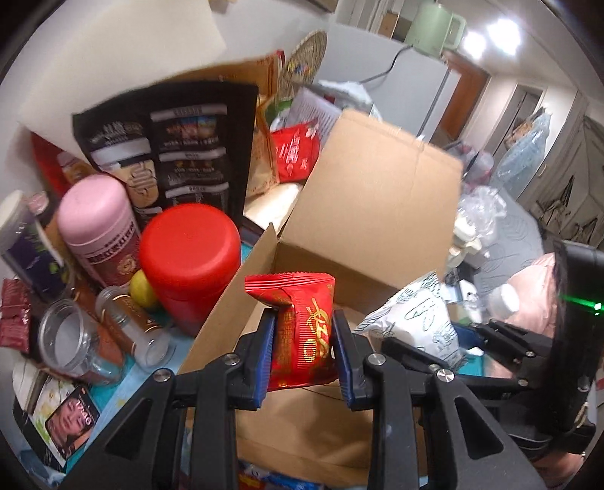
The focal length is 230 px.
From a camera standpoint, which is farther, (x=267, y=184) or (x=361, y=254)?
(x=267, y=184)

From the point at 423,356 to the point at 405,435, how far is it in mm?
93

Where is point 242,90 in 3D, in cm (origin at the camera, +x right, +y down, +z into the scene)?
(-5.5, -15.5, 17.3)

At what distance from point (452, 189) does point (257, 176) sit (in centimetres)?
30.5

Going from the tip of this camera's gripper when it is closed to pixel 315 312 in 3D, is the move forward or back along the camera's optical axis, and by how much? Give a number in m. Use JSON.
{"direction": "back", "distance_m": 0.023}

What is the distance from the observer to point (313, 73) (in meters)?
0.494

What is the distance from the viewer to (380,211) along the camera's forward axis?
29.3 cm

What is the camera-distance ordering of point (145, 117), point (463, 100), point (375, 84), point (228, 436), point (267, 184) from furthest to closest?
1. point (463, 100)
2. point (375, 84)
3. point (267, 184)
4. point (145, 117)
5. point (228, 436)

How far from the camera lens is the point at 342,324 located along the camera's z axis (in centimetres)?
10.3

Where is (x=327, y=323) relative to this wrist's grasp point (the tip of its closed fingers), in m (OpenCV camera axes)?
(0.013, -0.002, -0.024)

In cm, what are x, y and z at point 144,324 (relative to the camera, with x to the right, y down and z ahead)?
(-17.9, 8.0, 21.3)

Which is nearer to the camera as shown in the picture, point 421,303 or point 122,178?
point 421,303

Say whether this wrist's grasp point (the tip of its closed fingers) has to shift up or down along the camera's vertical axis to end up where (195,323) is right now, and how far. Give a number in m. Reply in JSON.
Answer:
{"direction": "down", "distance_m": 0.042}

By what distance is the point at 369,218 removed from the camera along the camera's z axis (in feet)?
0.956

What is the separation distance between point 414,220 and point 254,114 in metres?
0.243

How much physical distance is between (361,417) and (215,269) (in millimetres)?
263

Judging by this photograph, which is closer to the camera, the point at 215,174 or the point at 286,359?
the point at 286,359

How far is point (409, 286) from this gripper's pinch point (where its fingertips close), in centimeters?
9.5

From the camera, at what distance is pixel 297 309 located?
0.347 feet

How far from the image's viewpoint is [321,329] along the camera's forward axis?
0.341ft

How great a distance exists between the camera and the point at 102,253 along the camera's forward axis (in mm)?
199

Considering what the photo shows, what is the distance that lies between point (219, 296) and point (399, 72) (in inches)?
34.60

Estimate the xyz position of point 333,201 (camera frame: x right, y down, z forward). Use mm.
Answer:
(42, -70, 294)

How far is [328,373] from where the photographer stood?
0.325ft

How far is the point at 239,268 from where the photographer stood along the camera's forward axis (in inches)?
8.24

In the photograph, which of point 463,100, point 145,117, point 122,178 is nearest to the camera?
point 145,117

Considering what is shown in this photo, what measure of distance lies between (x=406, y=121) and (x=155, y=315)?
0.938m
